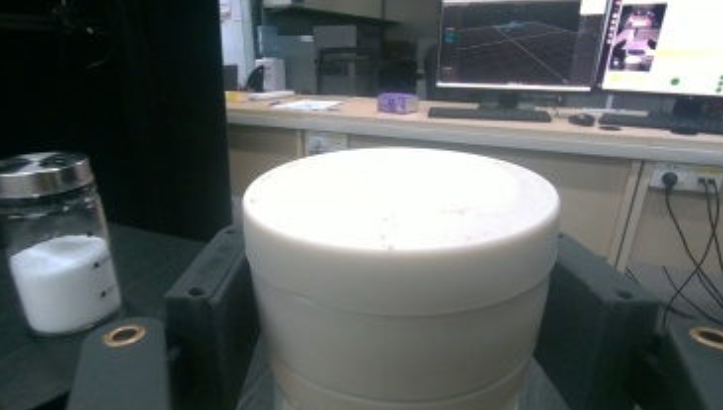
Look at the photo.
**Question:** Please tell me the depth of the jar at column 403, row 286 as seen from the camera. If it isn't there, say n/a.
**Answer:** I'd estimate 0.06 m.

